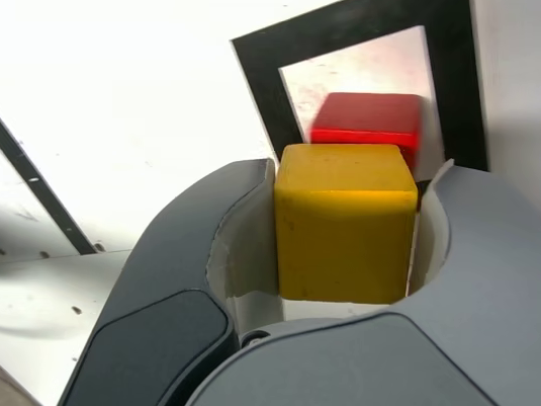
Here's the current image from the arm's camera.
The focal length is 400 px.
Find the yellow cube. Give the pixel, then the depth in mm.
(345,222), 109 millimetres

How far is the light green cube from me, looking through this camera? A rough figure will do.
No light green cube in view, so I can't say.

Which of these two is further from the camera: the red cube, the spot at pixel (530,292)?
the red cube

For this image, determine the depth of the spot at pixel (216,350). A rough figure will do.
65 millimetres

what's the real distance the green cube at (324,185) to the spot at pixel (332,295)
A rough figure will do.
I can't spot any green cube.

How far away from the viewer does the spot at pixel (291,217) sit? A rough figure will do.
110 millimetres

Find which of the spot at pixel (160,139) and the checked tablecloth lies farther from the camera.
This image doesn't seem to have a checked tablecloth in it.

